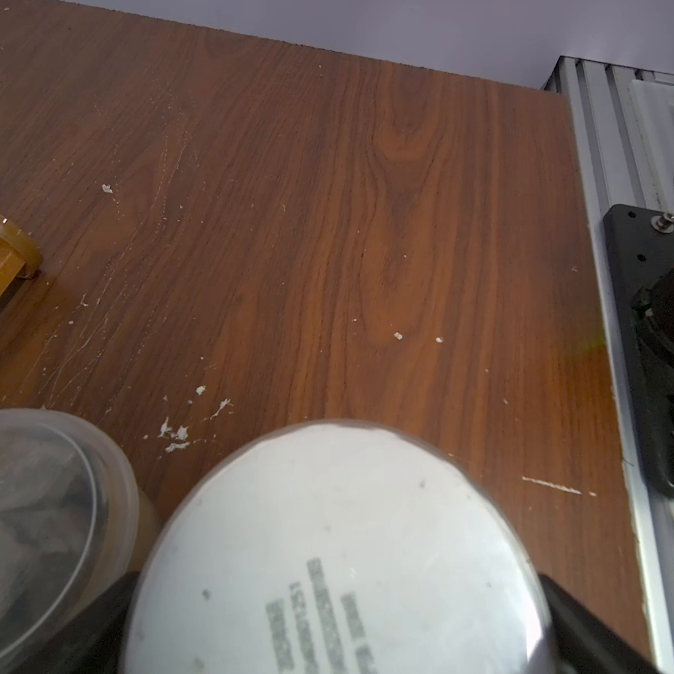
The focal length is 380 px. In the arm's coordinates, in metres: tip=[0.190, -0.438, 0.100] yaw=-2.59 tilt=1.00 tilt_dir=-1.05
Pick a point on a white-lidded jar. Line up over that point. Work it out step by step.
White-lidded jar: pixel (334, 553)
Where the gripper would land: (330, 571)
Gap right in the image ≈ 0.000 m
Gap up in the image ≈ 0.001 m
Image right, in the arm's axes = (cos(yaw), sin(yaw)) = (cos(-2.59), sin(-2.59)) = (-0.852, -0.524)
Image up, in the arm's axes = (-sin(yaw), cos(yaw)) = (0.524, -0.852)
Move = gap right * image right + gap up * image up = 0.000 * (-0.852, -0.524) + 0.001 * (0.524, -0.852) = (0.001, -0.001) m
Target = tip + move = (0.190, -0.438) + (0.001, -0.001) = (0.191, -0.439) m
Distance to move = sqrt(0.001^2 + (-0.001)^2) = 0.001 m
Lined up before moving (within 0.02 m)? 0.001 < 0.02, so yes
